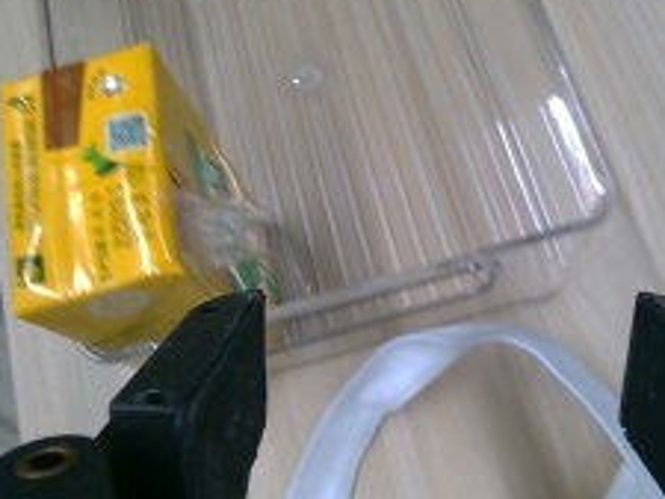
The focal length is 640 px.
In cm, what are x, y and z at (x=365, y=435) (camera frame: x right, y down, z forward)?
(1.2, 6.7, 22.9)

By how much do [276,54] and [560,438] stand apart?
207 millimetres

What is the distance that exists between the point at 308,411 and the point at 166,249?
11.6cm

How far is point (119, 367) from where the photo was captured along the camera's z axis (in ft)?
0.856

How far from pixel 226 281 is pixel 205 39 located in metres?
0.178

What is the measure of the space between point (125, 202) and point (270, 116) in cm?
15.1

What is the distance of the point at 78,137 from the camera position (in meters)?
0.159

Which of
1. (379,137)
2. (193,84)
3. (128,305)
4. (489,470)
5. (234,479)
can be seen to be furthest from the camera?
(193,84)

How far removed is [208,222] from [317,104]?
129mm

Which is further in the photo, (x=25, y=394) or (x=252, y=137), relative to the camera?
(x=252, y=137)

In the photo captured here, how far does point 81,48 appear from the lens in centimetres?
32.2

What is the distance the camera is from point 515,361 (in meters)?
0.234

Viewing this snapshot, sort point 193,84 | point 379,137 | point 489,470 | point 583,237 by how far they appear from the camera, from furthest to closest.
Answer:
point 193,84 → point 379,137 → point 583,237 → point 489,470

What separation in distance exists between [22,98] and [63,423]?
140 millimetres

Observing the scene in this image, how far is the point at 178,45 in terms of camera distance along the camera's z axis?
31.4 cm

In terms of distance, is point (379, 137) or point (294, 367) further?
point (379, 137)

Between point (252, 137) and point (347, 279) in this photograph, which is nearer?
point (347, 279)

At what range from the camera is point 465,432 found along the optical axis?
22.8cm

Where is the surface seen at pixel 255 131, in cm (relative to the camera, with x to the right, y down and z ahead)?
(-3.3, -5.2, 29.0)

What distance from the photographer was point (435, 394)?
235 millimetres

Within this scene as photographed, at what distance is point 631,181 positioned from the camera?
0.828 feet

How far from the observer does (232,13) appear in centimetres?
31.7

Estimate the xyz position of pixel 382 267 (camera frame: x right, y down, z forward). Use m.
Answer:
(0.021, 0.007, 0.257)
